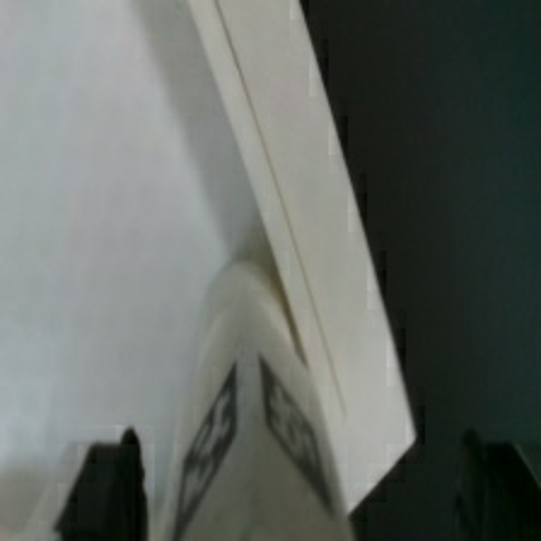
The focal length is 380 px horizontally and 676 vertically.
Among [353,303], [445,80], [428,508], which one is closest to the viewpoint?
[353,303]

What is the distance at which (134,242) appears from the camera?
13.9 centimetres

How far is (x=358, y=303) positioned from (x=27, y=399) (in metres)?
0.122

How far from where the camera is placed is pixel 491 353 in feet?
0.565

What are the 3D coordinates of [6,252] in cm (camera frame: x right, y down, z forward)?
(-9.4, -0.3, 13.3)

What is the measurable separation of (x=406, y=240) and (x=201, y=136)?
3.38 inches

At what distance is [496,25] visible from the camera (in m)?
0.151

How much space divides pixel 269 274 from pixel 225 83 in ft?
0.162

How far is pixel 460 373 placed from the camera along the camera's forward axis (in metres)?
0.171

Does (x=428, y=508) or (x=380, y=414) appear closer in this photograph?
(x=380, y=414)

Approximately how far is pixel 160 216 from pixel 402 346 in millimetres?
104

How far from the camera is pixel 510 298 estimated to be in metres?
0.170

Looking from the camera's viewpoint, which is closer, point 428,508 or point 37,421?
point 37,421

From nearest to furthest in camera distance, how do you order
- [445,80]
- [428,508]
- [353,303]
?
[353,303], [445,80], [428,508]

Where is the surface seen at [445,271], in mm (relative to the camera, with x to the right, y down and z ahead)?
(73, 1, 163)

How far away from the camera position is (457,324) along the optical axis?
0.167 meters

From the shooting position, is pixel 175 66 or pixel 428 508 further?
pixel 428 508

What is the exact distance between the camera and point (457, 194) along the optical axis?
0.158 meters

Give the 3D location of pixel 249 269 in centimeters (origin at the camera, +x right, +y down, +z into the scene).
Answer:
(-0.9, 0.1, 14.1)

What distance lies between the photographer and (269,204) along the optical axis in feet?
0.385

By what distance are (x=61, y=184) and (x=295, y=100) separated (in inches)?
3.28

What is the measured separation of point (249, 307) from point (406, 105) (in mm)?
80

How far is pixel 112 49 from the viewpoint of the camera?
0.129m
